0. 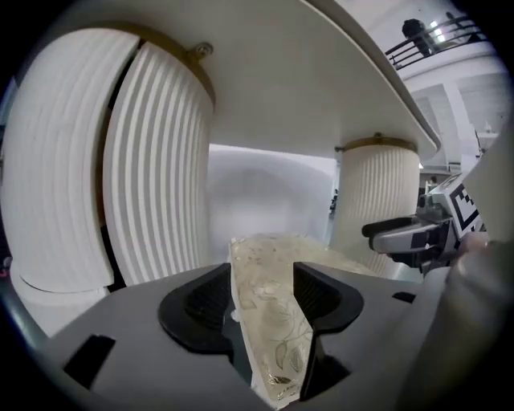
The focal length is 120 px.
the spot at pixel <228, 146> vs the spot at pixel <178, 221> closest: The spot at pixel <178, 221>.
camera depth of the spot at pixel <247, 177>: 57.6 cm.
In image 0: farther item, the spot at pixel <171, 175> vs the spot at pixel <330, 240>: The spot at pixel <330, 240>.
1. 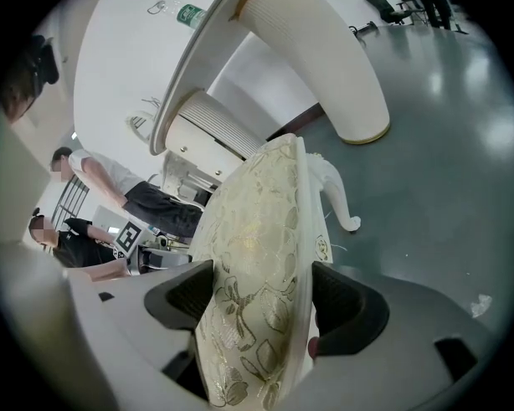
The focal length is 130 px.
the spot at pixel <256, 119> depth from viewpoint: 85.4 cm.
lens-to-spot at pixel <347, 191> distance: 42.2 cm.
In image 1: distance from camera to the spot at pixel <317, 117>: 74.0 cm.
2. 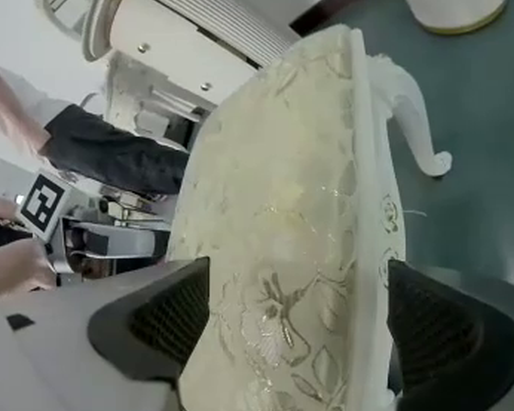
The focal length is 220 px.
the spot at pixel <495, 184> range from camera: 26.3 cm.
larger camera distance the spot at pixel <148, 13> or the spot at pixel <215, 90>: The spot at pixel <215, 90>.
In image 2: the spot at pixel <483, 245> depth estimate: 27.4 cm.
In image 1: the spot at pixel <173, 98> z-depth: 34.9 cm.
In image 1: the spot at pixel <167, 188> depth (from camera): 131.3 cm.
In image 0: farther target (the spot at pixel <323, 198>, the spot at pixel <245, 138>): The spot at pixel <323, 198>.
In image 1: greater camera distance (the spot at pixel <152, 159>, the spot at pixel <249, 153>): The spot at pixel <152, 159>.
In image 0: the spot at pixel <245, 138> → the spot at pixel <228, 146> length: 16.1 cm.
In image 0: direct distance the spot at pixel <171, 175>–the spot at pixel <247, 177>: 45.6 cm.
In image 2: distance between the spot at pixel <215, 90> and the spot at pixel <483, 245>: 76.3 cm.
